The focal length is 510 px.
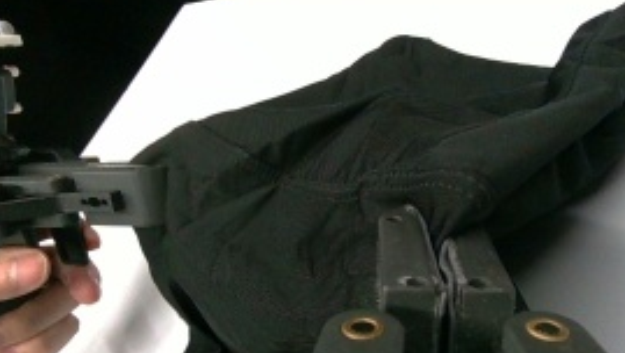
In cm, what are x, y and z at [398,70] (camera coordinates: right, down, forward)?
(3.8, -4.6, 22.2)

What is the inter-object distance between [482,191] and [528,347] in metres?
0.05

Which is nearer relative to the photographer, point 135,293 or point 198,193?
point 198,193

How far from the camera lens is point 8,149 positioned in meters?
0.26

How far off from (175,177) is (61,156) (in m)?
0.09

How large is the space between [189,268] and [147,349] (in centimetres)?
12.1

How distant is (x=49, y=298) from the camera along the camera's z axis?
255 millimetres

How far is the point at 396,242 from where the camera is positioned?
0.09m

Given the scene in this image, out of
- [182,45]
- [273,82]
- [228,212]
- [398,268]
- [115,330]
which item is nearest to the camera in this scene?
[398,268]

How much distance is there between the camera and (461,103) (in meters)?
0.19

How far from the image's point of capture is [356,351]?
0.213 ft

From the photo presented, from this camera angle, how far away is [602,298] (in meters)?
0.13

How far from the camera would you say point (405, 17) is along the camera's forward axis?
0.938 ft

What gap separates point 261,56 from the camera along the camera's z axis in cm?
39.8

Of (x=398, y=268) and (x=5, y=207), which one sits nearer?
(x=398, y=268)

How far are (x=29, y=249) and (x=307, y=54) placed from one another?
0.20m

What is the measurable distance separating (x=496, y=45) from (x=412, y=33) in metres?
0.06

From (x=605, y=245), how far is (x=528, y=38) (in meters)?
0.11

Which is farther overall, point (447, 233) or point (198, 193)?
point (198, 193)

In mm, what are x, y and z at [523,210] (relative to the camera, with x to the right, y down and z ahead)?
(60, 9, 136)

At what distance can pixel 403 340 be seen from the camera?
0.07 meters

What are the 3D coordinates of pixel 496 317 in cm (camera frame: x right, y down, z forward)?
(2.8, 2.2, 7.4)

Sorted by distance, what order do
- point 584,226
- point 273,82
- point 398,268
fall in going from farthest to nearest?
1. point 273,82
2. point 584,226
3. point 398,268
